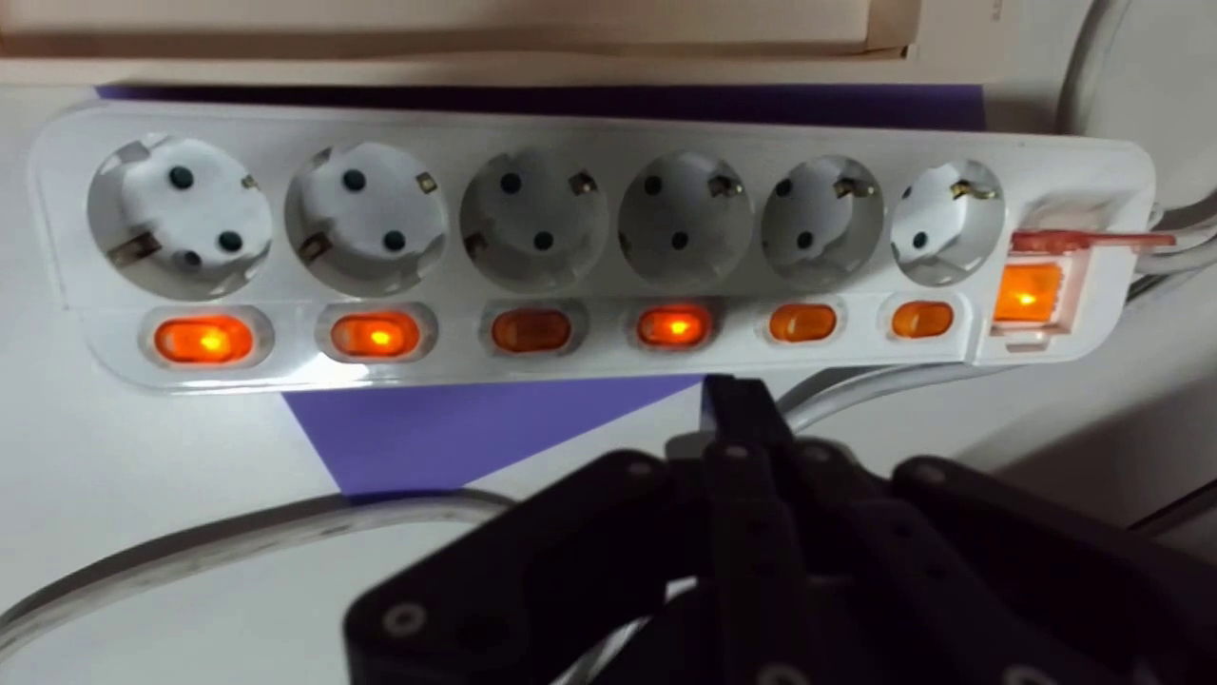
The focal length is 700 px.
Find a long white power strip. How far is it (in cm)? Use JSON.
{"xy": [298, 248], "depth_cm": 17.7}
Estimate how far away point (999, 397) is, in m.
0.290
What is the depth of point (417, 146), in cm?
17.2
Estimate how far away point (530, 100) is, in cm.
19.2
